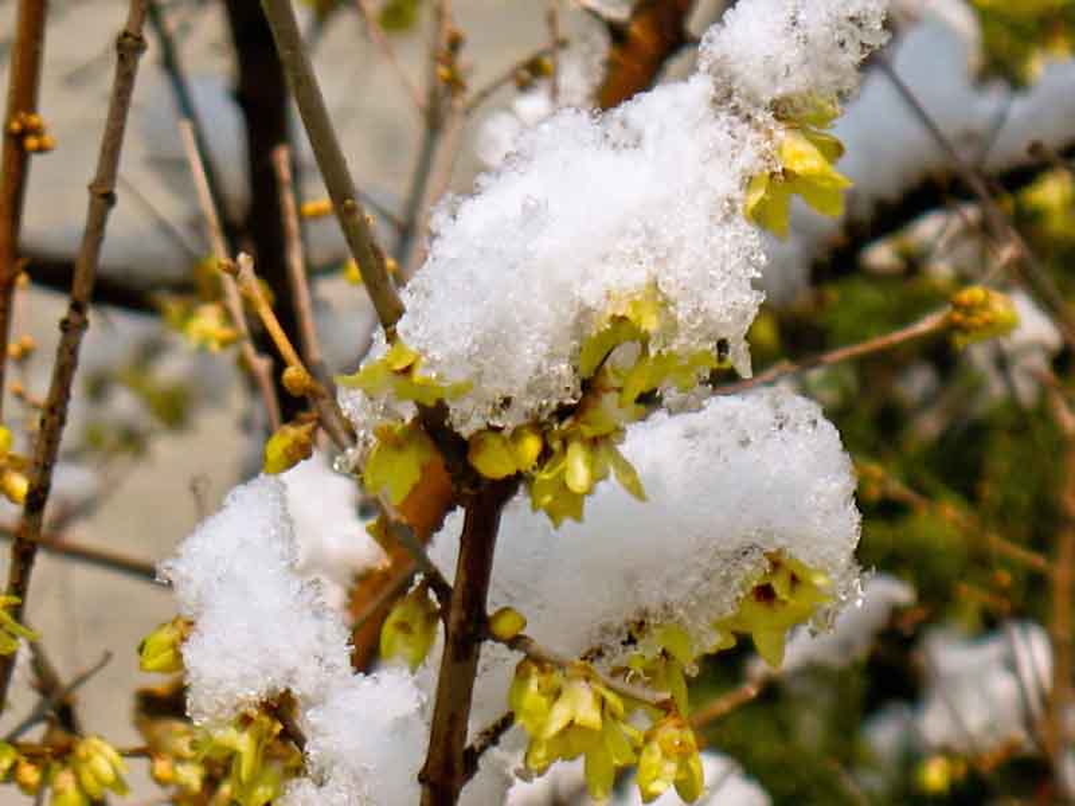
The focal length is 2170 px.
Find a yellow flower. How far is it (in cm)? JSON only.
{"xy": [402, 378], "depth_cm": 35.2}
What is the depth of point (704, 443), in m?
0.420
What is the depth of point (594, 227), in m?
0.364
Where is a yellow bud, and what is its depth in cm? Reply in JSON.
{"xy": [410, 628], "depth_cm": 38.6}
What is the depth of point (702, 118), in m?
0.375
